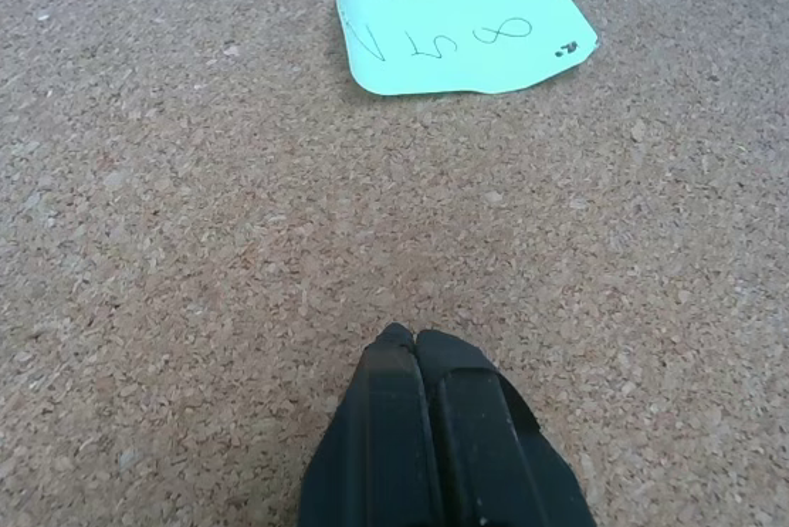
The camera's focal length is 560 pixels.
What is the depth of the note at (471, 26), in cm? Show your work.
Real size ≈ 7.1 cm
Opposite edges: (343, 30), (587, 23)
Apparent size = sqrt((587 - 343)^2 + (30 - 23)^2) = 244 px
Distance from the camera = focal length * real size / apparent size = 560 * 7.1 / 244 = 16.3 cm
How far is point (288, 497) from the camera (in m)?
0.092
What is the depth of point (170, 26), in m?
0.159
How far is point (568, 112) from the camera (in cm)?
14.4
